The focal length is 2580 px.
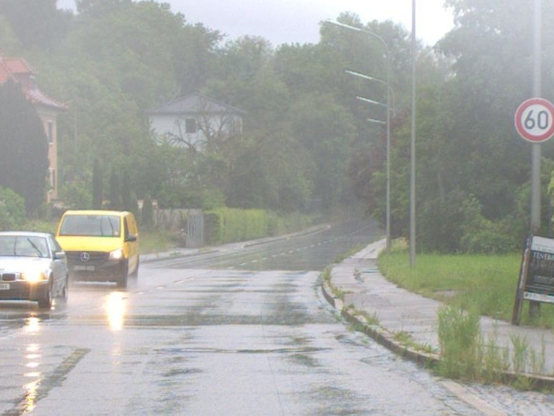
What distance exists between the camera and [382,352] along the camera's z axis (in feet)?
115

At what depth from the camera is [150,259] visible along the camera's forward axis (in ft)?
208

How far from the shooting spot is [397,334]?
3408cm

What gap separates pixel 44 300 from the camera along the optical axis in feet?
154

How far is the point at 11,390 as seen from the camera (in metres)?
22.3

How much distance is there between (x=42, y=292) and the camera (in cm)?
4672
